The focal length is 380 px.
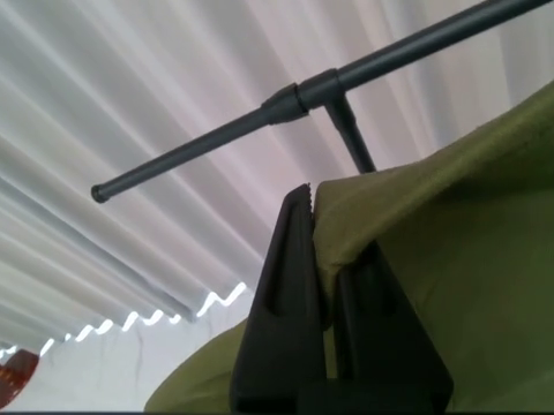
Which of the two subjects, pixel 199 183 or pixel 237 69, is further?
pixel 199 183

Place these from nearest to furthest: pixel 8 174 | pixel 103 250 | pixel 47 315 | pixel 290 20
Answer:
pixel 290 20, pixel 8 174, pixel 103 250, pixel 47 315

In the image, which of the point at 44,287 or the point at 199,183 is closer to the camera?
the point at 199,183

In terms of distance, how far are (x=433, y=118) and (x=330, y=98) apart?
83.9cm

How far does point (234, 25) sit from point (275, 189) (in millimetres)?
598

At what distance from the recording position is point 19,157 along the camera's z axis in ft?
4.119

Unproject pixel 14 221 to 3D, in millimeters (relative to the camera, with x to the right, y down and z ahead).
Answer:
(-1022, 57, 1457)

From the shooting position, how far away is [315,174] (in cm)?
127.7

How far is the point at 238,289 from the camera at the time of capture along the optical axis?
175.4cm

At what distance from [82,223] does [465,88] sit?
1.416m

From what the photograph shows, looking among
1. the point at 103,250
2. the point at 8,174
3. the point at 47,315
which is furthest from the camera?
the point at 47,315

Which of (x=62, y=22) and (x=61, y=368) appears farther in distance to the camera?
(x=61, y=368)

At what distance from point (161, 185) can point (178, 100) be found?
33.9cm

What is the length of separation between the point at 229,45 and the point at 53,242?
1124mm

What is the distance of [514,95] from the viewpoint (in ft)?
3.429

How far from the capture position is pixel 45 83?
106.9 cm

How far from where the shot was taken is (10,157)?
125.5cm

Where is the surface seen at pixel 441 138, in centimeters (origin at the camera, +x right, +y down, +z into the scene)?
(51.3, -21.3, 114.9)

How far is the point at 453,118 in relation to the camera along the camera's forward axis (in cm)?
114.0

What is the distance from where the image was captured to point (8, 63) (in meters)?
1.031

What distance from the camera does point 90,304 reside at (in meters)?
1.861

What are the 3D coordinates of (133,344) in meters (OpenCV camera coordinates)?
(-0.726, 0.695, 1.889)

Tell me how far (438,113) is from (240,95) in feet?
1.934
